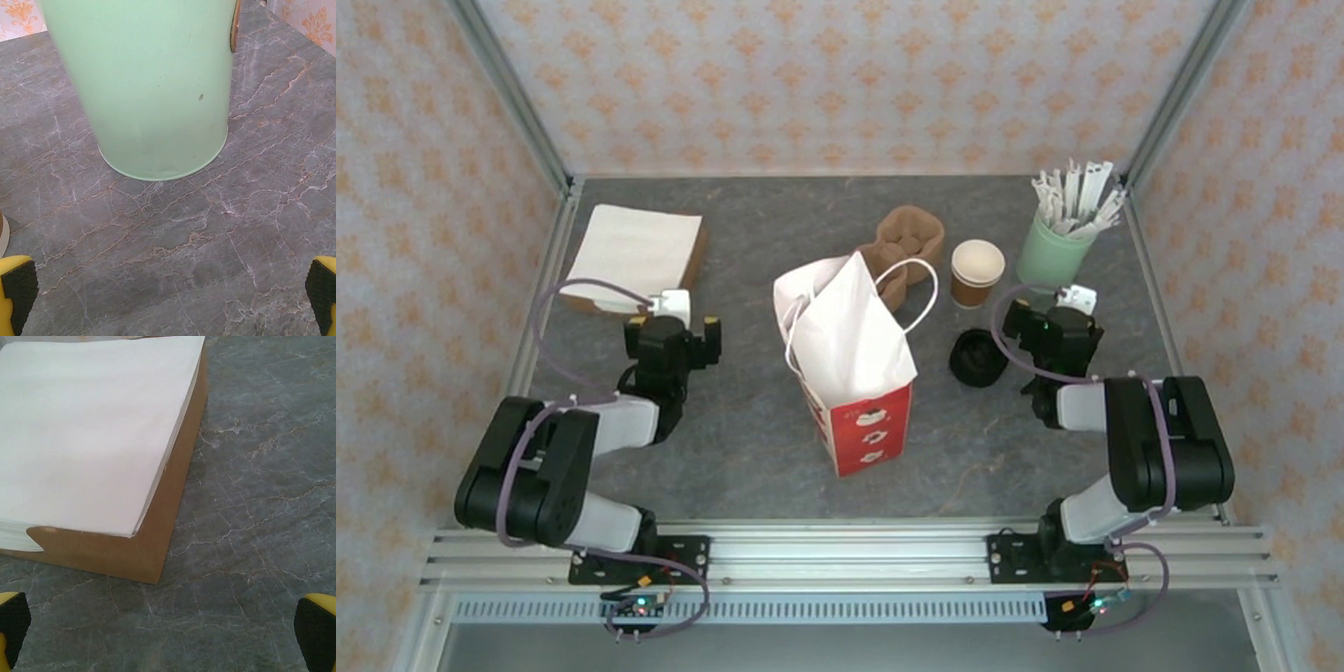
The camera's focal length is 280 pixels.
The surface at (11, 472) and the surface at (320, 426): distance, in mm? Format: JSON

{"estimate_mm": 234}

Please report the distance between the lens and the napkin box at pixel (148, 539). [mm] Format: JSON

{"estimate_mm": 142}

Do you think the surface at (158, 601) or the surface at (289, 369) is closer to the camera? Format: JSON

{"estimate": "surface at (158, 601)"}

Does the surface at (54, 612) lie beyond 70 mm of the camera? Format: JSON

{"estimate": true}

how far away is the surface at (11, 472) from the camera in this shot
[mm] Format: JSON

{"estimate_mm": 161}

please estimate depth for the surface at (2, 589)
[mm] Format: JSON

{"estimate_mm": 180}

